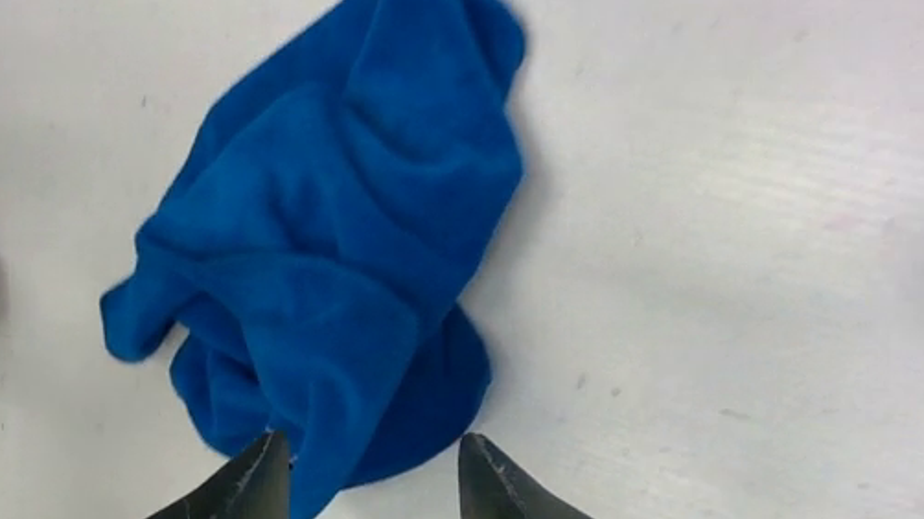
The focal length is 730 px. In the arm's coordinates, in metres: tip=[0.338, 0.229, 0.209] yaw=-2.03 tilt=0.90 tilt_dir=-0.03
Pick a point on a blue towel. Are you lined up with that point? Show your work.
Blue towel: pixel (313, 243)
Going straight down, the gripper lands at: (578, 370)
Error right in the picture ≈ -0.103 m
Error up in the picture ≈ 0.055 m
Picture right, in the arm's axes = (cos(yaw), sin(yaw)) = (cos(-2.03), sin(-2.03)) = (-0.443, -0.896)
Picture up, in the arm's axes = (-sin(yaw), cos(yaw)) = (0.896, -0.443)
Move = error right × picture right + error up × picture up = -0.103 × (-0.443, -0.896) + 0.055 × (0.896, -0.443) = (0.095, 0.068) m
New position = tip + move = (0.338, 0.229) + (0.095, 0.068) = (0.433, 0.297) m
Length of the move = √(0.095² + 0.068²) = 0.117 m
Lined up (within 0.02 m)? 0.117 ≥ 0.02, so no
